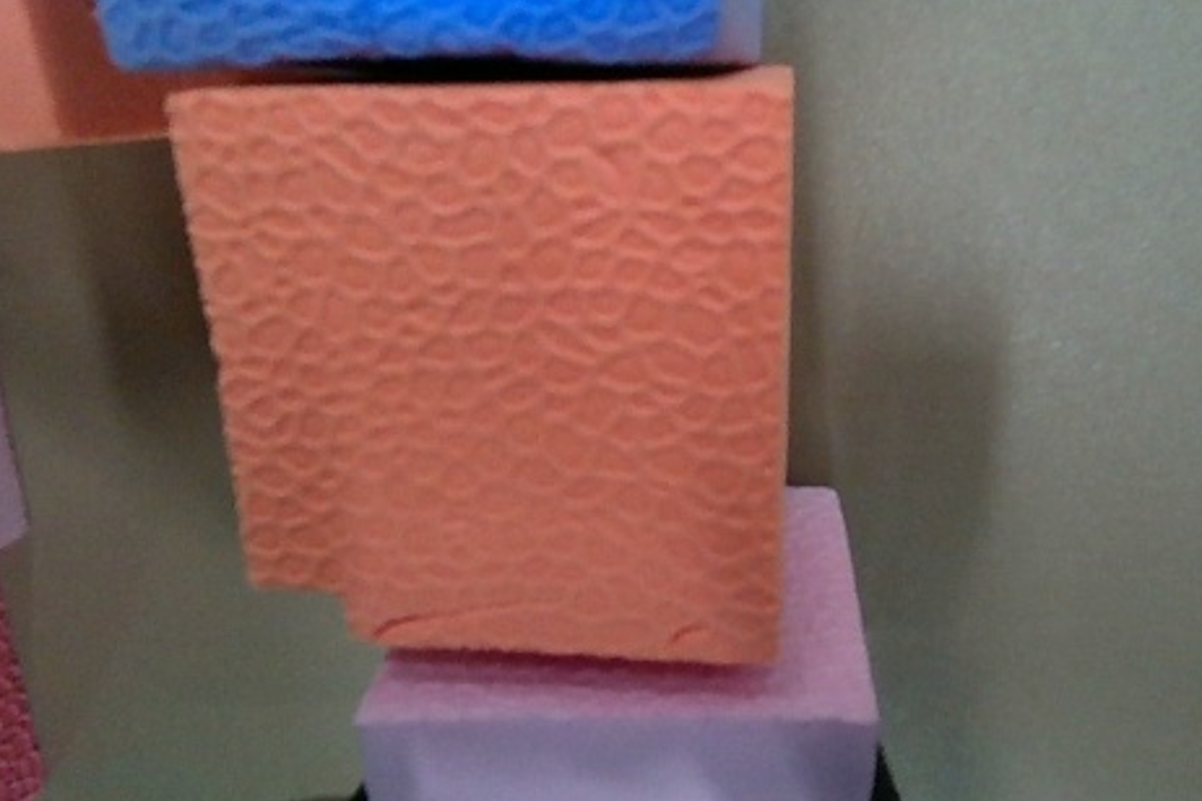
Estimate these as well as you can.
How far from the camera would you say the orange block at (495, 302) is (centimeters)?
9.8 centimeters.
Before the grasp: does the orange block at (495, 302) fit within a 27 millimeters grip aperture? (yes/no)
no
